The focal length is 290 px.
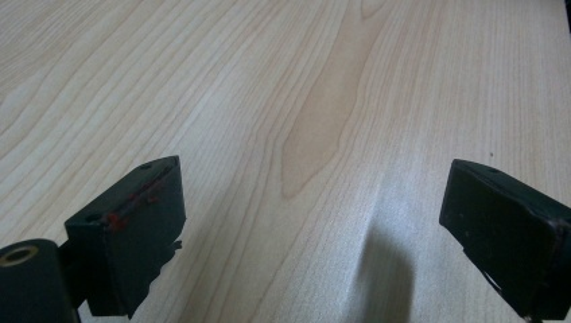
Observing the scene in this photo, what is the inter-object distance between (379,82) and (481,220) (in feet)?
0.311

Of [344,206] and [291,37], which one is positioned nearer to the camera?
[344,206]

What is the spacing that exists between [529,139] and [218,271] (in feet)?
0.511

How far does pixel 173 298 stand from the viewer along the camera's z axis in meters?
0.094

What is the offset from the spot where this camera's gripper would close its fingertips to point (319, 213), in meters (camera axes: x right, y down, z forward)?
(0.003, 0.014, 0.000)

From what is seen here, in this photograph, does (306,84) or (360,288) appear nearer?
(360,288)

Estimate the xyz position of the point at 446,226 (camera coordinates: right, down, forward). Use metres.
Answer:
(0.050, 0.020, 0.089)

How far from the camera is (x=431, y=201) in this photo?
4.71 inches

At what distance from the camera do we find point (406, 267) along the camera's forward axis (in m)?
0.106

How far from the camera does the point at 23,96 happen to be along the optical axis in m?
0.127

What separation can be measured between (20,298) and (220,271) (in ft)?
0.192

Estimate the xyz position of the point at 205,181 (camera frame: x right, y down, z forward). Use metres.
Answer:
(-0.031, 0.008, 0.115)

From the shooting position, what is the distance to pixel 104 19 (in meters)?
0.156

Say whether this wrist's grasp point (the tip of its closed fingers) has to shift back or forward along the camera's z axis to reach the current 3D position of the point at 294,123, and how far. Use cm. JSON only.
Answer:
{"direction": "forward", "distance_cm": 2.1}

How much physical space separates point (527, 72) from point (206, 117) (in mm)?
180

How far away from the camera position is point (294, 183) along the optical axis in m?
0.118

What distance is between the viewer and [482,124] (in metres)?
0.143

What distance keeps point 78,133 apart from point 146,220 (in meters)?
0.081

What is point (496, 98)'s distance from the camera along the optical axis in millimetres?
153

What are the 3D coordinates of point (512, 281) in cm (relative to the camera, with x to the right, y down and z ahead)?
(5.2, 2.8, 6.6)

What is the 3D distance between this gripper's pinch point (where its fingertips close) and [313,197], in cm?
0.8

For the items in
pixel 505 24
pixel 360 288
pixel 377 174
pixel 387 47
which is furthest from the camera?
pixel 505 24

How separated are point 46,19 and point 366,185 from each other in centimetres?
18.2

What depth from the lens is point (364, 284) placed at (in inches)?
3.99

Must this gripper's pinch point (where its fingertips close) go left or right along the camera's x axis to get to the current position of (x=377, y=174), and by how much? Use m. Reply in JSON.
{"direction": "right", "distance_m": 0.029}

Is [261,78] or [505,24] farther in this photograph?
[505,24]

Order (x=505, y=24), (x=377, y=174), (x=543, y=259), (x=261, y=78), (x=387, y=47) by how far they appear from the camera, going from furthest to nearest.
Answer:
(x=505, y=24)
(x=387, y=47)
(x=261, y=78)
(x=377, y=174)
(x=543, y=259)
